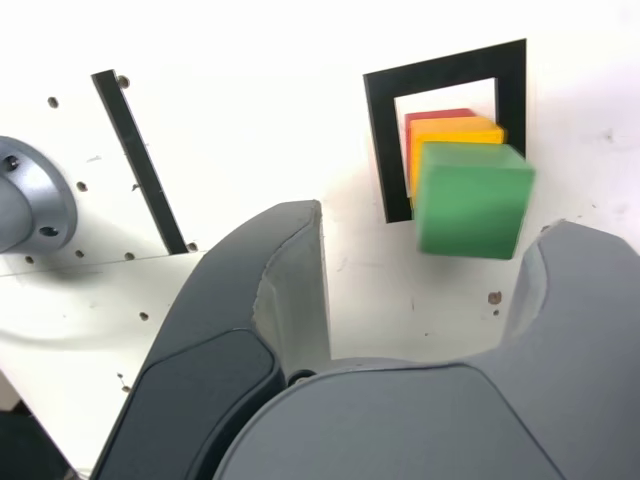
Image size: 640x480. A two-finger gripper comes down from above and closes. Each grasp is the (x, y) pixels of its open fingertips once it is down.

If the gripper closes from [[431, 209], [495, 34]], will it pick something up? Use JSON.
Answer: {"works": false, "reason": "finger_hits_object"}

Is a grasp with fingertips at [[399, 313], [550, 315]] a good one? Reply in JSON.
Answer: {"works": false, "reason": "misses"}

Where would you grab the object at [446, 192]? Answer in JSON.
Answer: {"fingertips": [[401, 230], [529, 142]]}

